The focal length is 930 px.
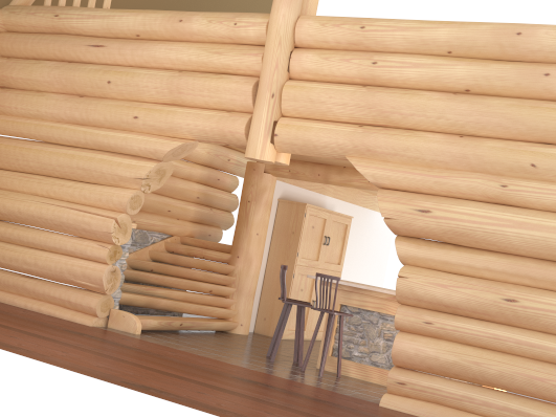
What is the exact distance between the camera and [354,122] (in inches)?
445

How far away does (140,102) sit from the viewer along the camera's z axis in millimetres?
13121

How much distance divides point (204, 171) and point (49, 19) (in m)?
3.90

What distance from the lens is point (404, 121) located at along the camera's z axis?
10.9 metres

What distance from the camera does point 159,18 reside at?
13.0 metres

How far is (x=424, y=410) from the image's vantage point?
33.3 ft

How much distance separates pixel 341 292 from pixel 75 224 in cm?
387

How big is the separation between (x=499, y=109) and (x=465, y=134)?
523 mm

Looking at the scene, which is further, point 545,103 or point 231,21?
point 231,21

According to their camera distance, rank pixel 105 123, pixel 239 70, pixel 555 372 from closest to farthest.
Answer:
1. pixel 555 372
2. pixel 239 70
3. pixel 105 123

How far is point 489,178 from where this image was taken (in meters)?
10.3

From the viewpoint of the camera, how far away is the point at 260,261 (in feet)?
51.8

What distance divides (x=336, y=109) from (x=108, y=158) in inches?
144

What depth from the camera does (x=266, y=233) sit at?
15.9 meters

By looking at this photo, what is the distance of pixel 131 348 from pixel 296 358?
272 centimetres

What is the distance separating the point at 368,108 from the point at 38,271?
555cm

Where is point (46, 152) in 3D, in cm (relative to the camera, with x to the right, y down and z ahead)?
(-341, -82, 1377)

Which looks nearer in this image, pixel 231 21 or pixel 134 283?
pixel 231 21

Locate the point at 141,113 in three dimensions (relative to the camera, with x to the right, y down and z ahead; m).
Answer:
(-1.87, -1.30, 12.87)

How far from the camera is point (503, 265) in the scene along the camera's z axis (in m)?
10.1

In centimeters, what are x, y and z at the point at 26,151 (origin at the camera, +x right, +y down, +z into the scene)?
(-375, -85, 1396)

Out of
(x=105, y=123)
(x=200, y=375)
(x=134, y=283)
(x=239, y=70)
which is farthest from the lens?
(x=134, y=283)

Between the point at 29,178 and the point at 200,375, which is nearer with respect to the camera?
the point at 200,375
